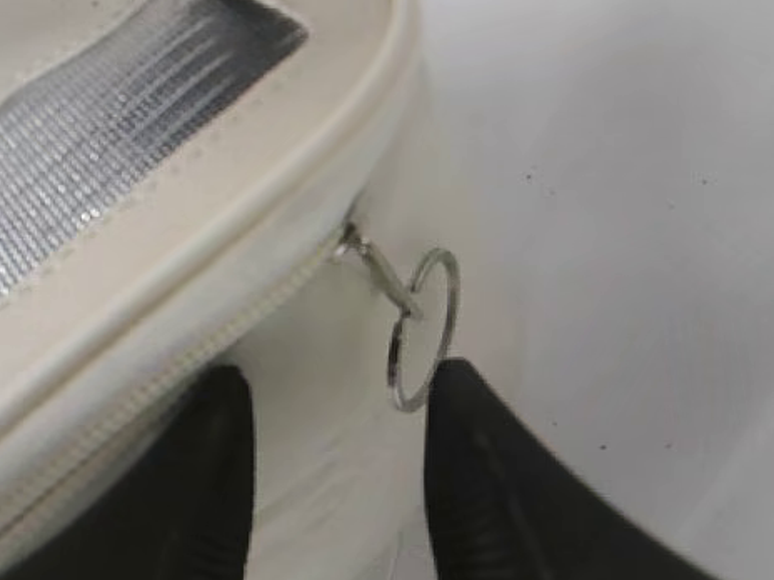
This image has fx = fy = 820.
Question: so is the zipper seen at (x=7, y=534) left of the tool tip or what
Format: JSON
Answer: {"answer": true}

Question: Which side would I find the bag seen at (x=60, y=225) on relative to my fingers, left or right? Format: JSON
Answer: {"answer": "left"}

